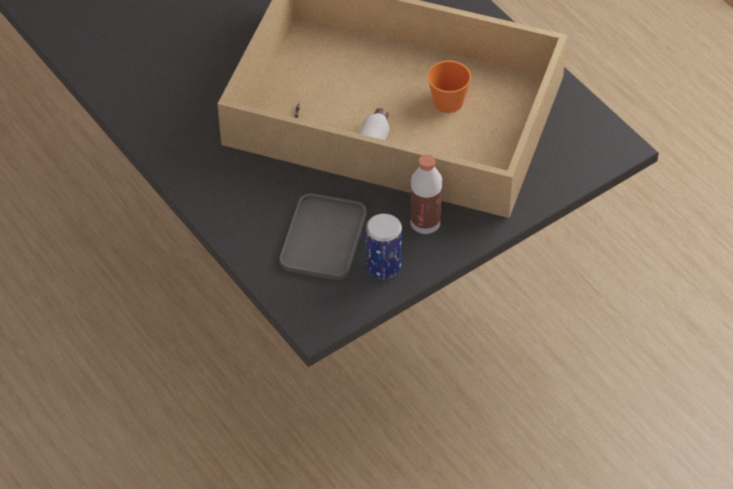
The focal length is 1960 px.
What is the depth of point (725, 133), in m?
4.751
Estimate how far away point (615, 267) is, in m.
4.495
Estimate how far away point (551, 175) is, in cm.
386.8
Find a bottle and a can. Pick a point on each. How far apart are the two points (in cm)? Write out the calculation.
Bottle: at (426, 196), depth ≈ 369.1 cm
Can: at (383, 246), depth ≈ 362.5 cm
Offset in the image plane ≈ 12.4 cm
Depth offset = 369.1 − 362.5 = 6.6 cm
Total distance = √(offset in the image plane² + depth offset²) = √(12.4² + 6.6²) = 14.0 cm
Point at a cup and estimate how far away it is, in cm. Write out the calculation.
Position in the image: (449, 85)
Edges: (449, 60), (449, 112)
Apparent size = 112 − 60 = 52 px
Actual size ≈ 10.6 cm
Distance from the camera = focal length × actual size ÷ apparent size = 1960 × 10.6 ÷ 52 = 399.5 cm
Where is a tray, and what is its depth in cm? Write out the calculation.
Position in the image: (323, 236)
Edges: (290, 226), (357, 247)
Apparent size = √((357 − 290)² + (247 − 226)²) = 70 px
Actual size ≈ 13.7 cm
Distance from the camera = focal length × actual size ÷ apparent size = 1960 × 13.7 ÷ 70 = 383.6 cm
